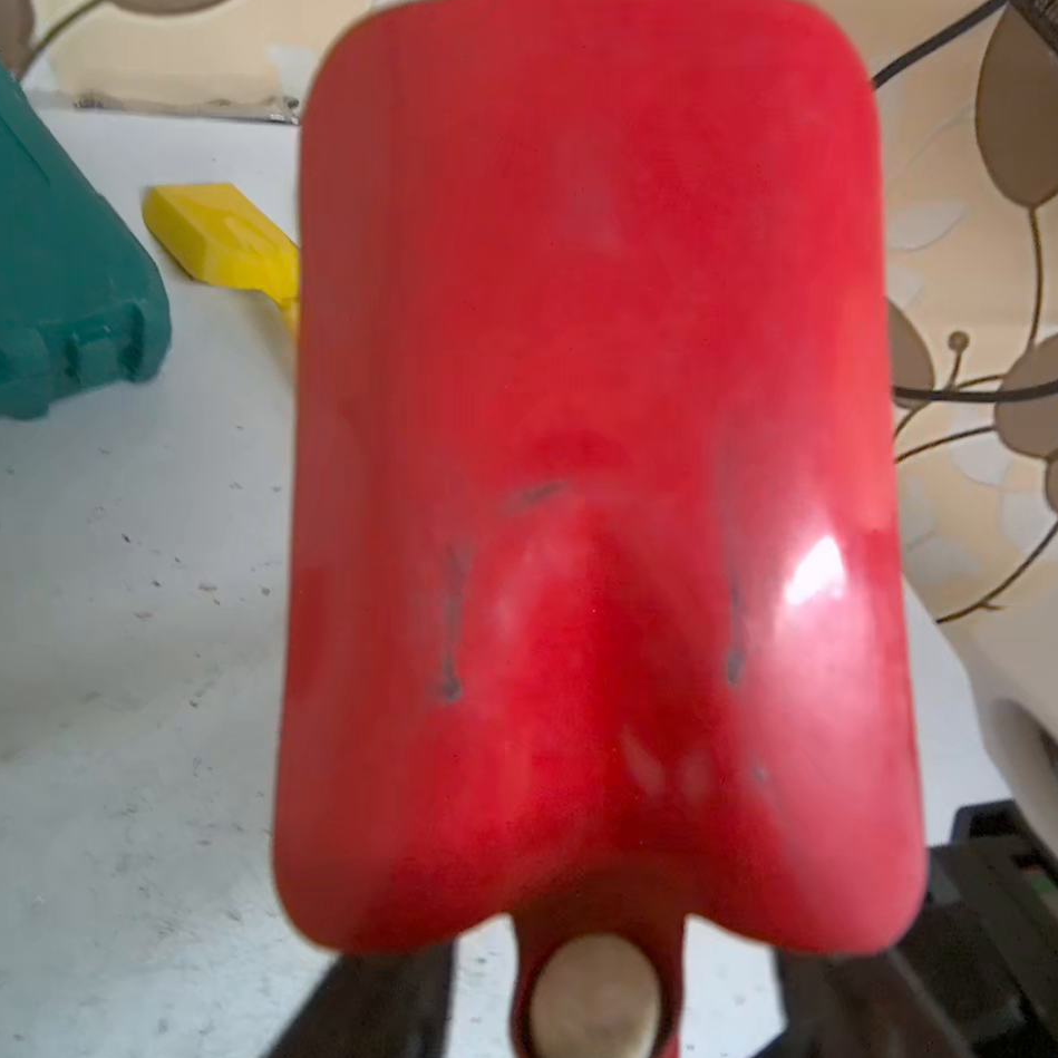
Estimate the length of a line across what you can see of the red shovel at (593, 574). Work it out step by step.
Physical size ≈ 6.5 cm
Edge pixels: (292, 579), (899, 569)
Size in the image = √((899 - 292)² + (579 - 569)²) = 607 px
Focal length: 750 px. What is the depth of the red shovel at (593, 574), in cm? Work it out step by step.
Depth = focal length × physical size / size in the image = 750 × 6.5 / 607 = 8.0 cm
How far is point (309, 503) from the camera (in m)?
0.08
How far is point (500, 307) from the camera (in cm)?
7.6
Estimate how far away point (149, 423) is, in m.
0.35
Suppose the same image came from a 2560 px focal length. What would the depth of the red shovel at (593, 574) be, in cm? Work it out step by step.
Depth = focal length × physical size / size in the image = 2560 × 6.5 / 607 = 27.4 cm
